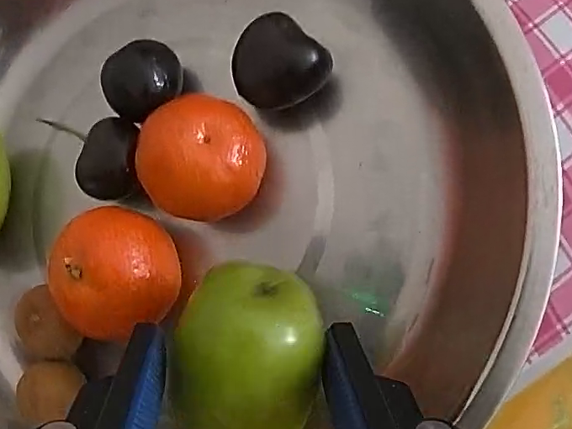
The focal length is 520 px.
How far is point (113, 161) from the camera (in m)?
0.157
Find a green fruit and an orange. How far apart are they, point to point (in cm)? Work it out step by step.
Green fruit: at (247, 350), depth ≈ 10.2 cm
Orange: at (200, 161), depth ≈ 13.8 cm
Offset across the image ≈ 4.3 cm
Depth offset = 13.8 - 10.2 = 3.6 cm
Straight-line distance = √(offset across the image² + depth offset²) = √(4.3² + 3.6²) = 5.6 cm
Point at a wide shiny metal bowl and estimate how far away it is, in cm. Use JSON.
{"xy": [410, 194], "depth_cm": 14.6}
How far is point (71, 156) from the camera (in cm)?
18.8
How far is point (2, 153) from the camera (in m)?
0.183
